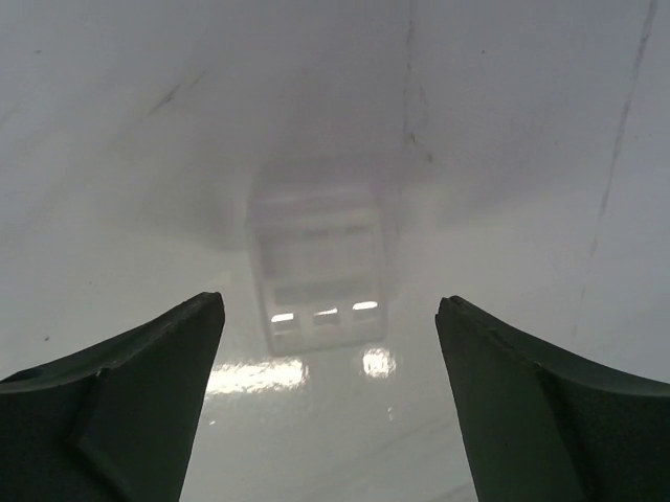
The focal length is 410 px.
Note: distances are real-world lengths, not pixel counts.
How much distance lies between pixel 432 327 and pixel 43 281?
0.527 ft

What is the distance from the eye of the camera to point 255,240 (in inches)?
6.33

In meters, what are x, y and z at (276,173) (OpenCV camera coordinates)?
(-0.023, -0.030, 0.152)

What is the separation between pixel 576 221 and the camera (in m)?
0.174

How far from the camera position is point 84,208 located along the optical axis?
149mm

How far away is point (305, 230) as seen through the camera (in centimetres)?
16.2

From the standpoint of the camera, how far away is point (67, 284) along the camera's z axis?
15.9cm

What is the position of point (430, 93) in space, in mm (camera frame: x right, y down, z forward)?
(34, -58, 149)

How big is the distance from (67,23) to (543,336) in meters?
0.224

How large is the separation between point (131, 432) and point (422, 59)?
141 mm

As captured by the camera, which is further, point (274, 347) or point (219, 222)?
point (274, 347)

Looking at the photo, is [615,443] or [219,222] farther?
[219,222]

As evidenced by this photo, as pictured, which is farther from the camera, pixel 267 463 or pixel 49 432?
pixel 267 463

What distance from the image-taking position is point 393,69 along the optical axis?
14.4cm

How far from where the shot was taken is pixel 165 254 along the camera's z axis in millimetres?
159

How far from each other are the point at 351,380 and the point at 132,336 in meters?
0.114

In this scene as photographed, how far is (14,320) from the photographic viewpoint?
16.2 cm

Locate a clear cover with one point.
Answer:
(319,256)
